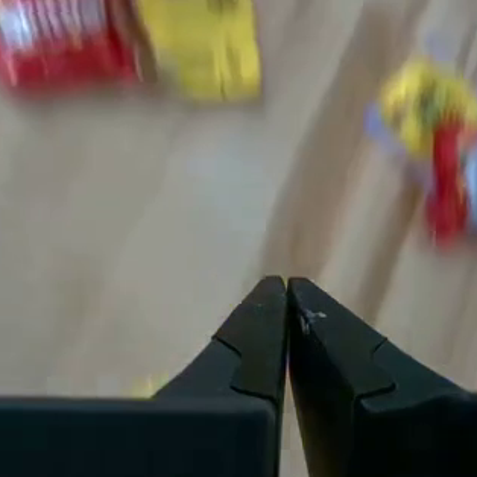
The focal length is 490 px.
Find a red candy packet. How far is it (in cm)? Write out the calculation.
Position in the image: (473, 151)
Opposite edges: (461, 234), (474, 130)
Span in the image = sqrt((474 - 461)^2 + (234 - 130)^2) = 105 px
Real span ≈ 6.8 cm
Depth = focal length * real span / span in the image = 490 * 6.8 / 105 = 31.7 cm
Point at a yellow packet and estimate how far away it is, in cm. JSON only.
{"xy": [196, 8], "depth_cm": 27.7}
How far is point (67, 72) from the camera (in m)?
0.25
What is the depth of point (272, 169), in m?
0.29
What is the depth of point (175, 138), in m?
0.27
